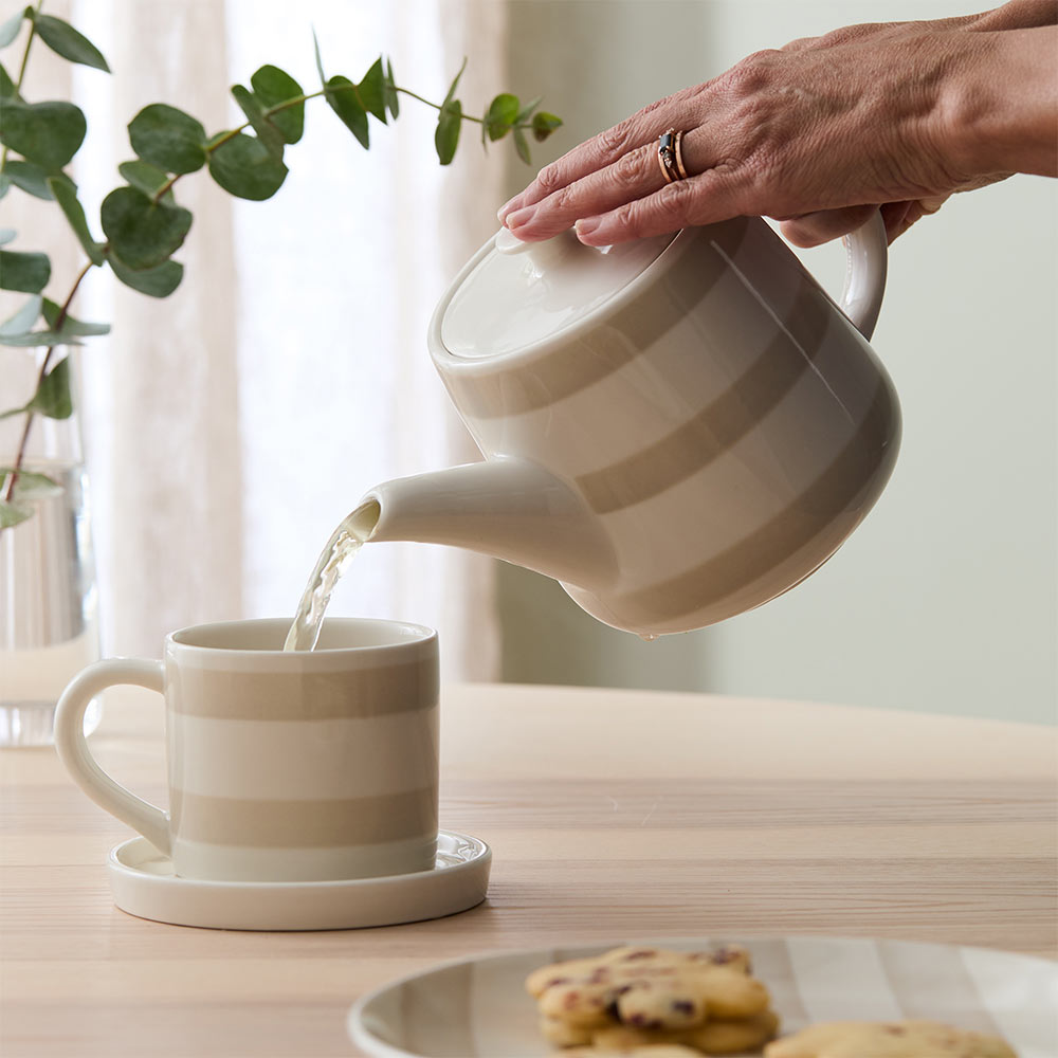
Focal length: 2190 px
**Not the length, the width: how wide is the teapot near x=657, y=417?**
Approx. 176 millimeters

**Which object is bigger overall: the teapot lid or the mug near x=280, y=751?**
The mug

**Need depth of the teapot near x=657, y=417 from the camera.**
Approx. 697 millimeters

